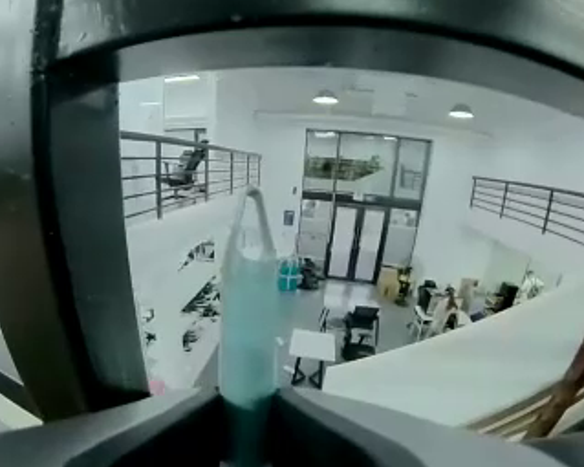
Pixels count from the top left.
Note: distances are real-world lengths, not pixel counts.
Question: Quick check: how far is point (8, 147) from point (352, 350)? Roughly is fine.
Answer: 486 cm

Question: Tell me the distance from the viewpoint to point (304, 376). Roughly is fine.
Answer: 422 cm

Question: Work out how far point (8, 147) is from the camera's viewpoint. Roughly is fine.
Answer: 6 cm

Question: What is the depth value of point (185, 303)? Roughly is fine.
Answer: 343 cm

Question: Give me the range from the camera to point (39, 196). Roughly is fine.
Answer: 6 cm

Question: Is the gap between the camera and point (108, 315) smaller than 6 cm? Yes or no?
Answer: no

